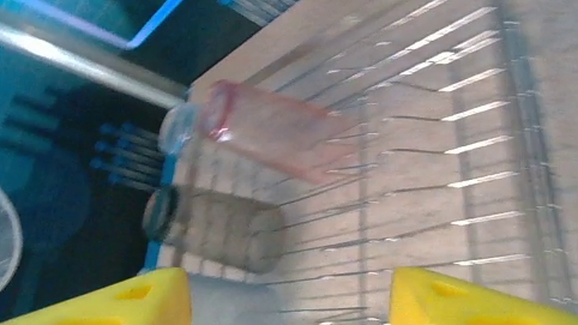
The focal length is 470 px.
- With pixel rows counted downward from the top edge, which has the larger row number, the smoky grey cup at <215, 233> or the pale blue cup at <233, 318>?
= the pale blue cup
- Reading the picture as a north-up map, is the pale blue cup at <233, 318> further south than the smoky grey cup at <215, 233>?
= yes
